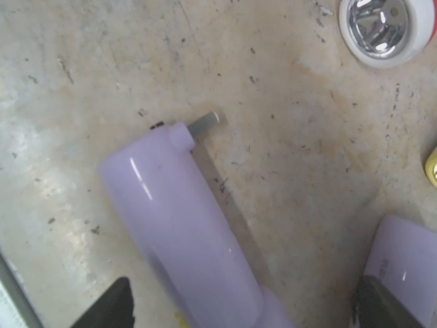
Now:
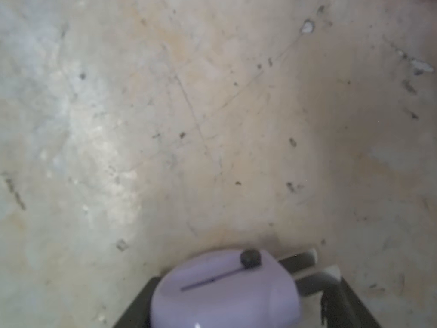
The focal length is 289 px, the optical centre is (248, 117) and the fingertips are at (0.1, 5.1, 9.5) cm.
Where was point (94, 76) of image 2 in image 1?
out of view
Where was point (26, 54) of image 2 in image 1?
out of view
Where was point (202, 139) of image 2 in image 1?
[196, 44]
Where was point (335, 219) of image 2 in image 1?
[279, 102]
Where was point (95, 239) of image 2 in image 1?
[124, 107]
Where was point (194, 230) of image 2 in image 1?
[191, 105]
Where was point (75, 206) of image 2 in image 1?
[110, 83]
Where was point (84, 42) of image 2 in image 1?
out of view
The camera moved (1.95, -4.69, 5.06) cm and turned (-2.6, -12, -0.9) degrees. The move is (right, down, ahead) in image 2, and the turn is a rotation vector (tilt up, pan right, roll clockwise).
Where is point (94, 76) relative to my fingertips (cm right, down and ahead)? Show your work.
Same point in image 1: out of view, so can't triangulate
Estimated depth ≈ 8.7 cm
Right of the camera = (x - centre x) * depth / focal length = (94 - 248) * 8.7 / 289 = -4.6 cm
Down from the camera = (y - centre y) * depth / focal length = (76 - 117) * 8.7 / 289 = -1.2 cm
From the fingertips = (right, down, depth) - fingertips = (-4.6, -1.2, 8.7) - (0.1, 5.1, 9.5) = (-4.7, -6.3, -0.8) cm
Between the fingers? no
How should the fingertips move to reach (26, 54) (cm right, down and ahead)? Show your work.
Same point in image 1: out of view, so can't triangulate
Estimated depth ≈ 8.5 cm
Right of the camera = (x - centre x) * depth / focal length = (26 - 248) * 8.5 / 289 = -6.5 cm
Down from the camera = (y - centre y) * depth / focal length = (54 - 117) * 8.5 / 289 = -1.9 cm
From the fingertips = (right, down, depth) - fingertips = (-6.5, -1.9, 8.5) - (0.1, 5.1, 9.5) = (-6.6, -7.0, -1.0) cm
Between the fingers? no
